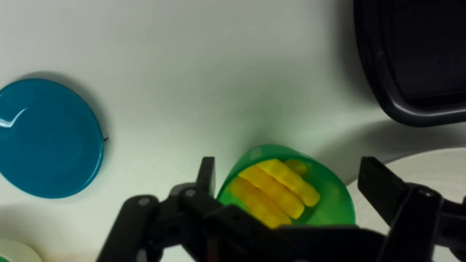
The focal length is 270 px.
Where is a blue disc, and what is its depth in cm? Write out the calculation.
Location: (51, 138)
Opposite edges: (52, 81), (52, 198)
Apparent span = 198 - 81 = 117 px
Real span ~ 9.6 cm
Distance from the camera = focal length * real span / apparent span = 270 * 9.6 / 117 = 22.2 cm
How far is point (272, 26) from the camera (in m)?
0.20
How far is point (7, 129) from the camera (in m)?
0.21
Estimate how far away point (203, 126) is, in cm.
21.4
